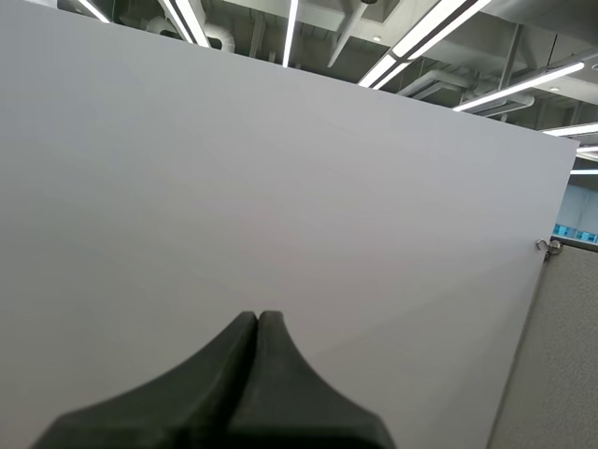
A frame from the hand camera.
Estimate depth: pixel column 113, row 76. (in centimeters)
~44.0 cm
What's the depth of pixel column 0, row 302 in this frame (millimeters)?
~481 mm
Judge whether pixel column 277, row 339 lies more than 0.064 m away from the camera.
yes
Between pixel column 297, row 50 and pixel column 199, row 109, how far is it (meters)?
~4.872 m
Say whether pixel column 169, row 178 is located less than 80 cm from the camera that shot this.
yes
